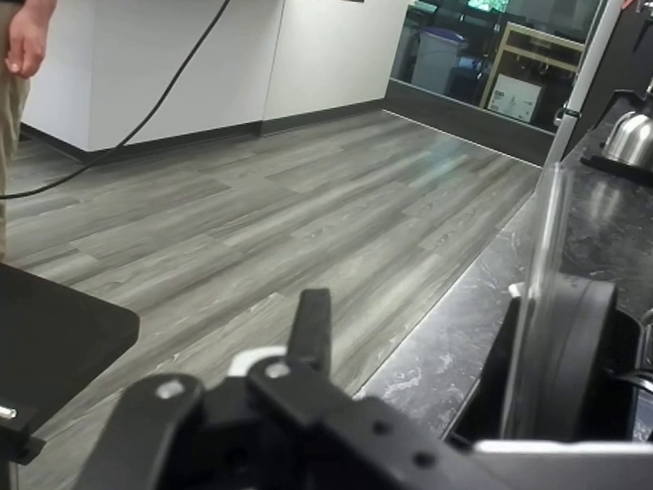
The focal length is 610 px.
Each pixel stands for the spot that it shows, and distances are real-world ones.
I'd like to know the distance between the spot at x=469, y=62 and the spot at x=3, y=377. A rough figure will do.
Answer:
Estimated: 4.84 m.
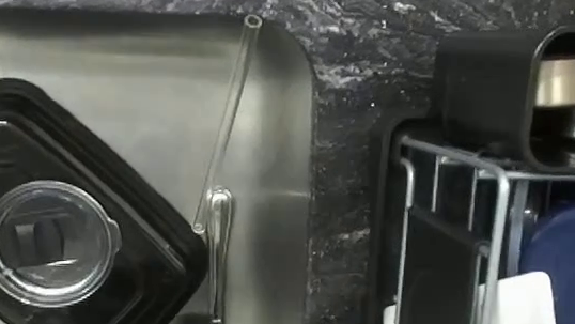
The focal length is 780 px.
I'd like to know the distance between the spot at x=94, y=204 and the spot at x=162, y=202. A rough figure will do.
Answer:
Estimated: 0.07 m.
